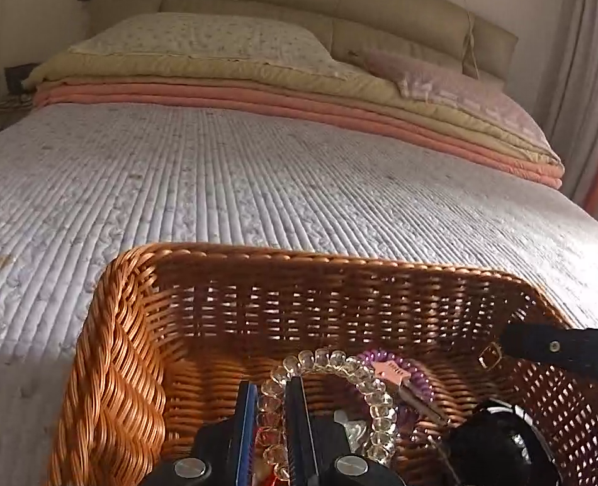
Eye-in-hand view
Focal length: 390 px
From where this photo was taken, how far away is the point at (182,175)? No need to be exact.
Answer: Roughly 46 centimeters
Farther one, the point at (231,198) or the point at (597,260)?
Answer: The point at (597,260)
is the camera less than 80 centimeters away from the point at (225,164)
Answer yes or no.
Answer: Yes
